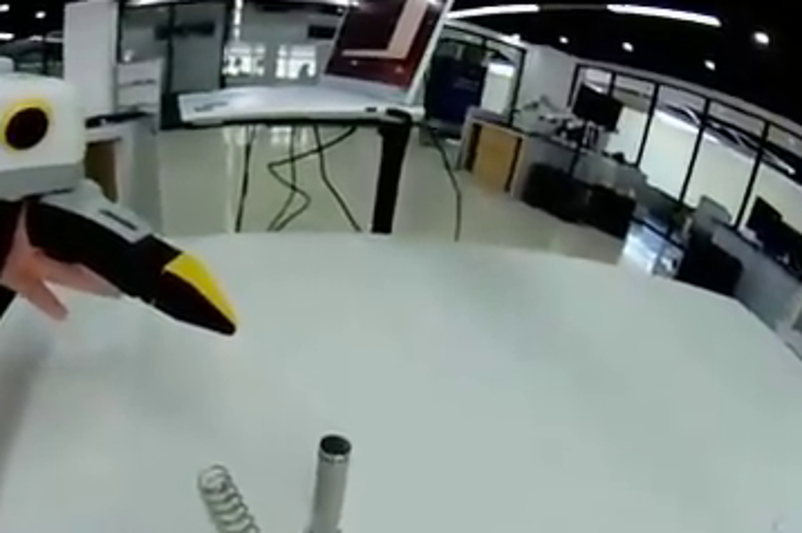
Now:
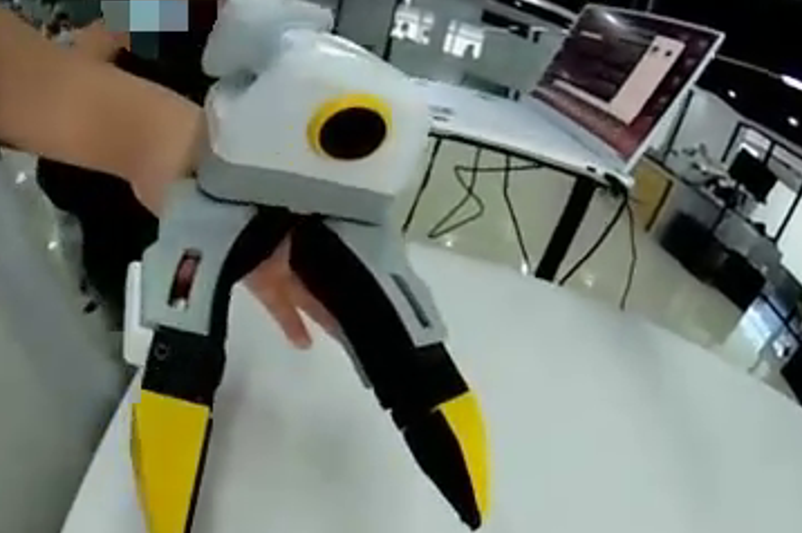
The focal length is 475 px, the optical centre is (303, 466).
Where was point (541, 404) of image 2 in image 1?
[352, 332]
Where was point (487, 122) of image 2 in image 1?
[265, 102]
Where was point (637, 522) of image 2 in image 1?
[492, 414]
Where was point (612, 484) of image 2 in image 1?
[452, 385]
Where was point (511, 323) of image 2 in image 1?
[317, 274]
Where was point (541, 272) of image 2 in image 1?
[373, 232]
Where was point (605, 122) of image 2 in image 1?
[385, 66]
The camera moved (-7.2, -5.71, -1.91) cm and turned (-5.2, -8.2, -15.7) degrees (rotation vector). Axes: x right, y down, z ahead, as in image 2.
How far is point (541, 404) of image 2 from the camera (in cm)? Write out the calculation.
Match in image 1: (352, 332)
Lens distortion: too large to triangulate
Estimated depth ≈ 32.6 cm
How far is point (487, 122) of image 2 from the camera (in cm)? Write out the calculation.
Match in image 1: (265, 102)
Lens distortion: too large to triangulate
Estimated depth ≈ 39.3 cm
